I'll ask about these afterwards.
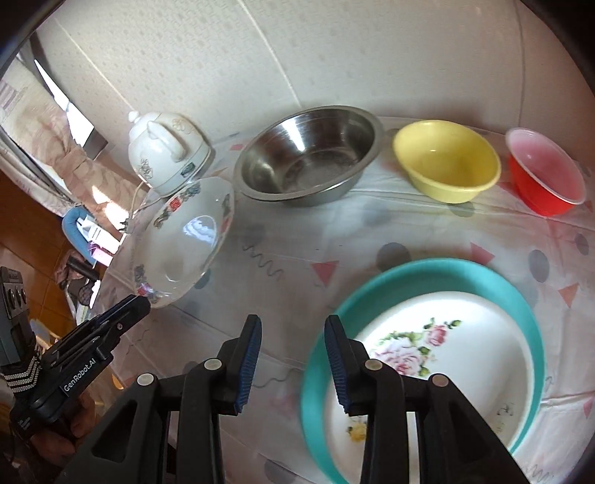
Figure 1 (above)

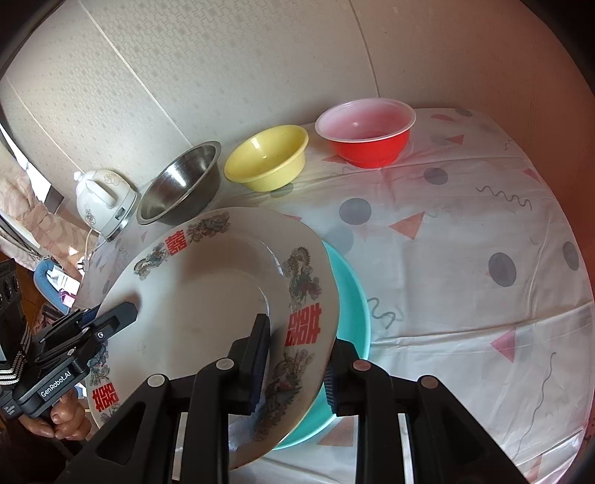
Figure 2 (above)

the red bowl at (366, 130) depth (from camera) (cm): 25.4
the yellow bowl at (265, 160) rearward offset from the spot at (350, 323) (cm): 14.7
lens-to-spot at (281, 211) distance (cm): 24.9
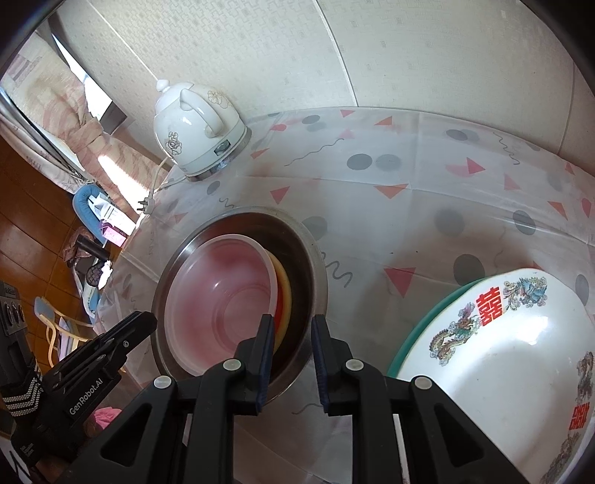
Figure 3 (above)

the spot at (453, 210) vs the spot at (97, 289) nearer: spot at (453, 210)
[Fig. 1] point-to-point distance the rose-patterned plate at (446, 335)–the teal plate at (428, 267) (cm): 5.6
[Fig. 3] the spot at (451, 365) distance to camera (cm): 10.1
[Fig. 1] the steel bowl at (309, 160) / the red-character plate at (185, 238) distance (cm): 21.0
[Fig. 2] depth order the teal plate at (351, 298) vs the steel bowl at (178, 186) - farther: steel bowl
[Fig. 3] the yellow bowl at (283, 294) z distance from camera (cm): 14.8
